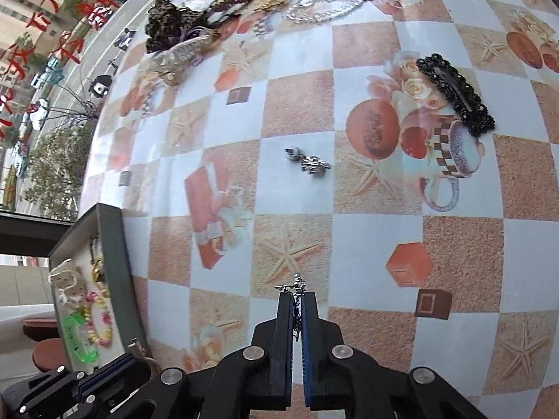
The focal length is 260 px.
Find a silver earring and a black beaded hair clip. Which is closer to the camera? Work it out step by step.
Silver earring: at (308, 161), depth ≈ 19.5 cm
Black beaded hair clip: at (455, 92), depth ≈ 15.4 cm
Comparison: 15.4 < 19.5
Closer to the camera: black beaded hair clip
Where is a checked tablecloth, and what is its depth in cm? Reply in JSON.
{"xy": [379, 242], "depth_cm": 17.5}
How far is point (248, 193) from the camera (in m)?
0.214
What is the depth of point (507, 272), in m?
0.139
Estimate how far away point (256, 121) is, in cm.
21.9
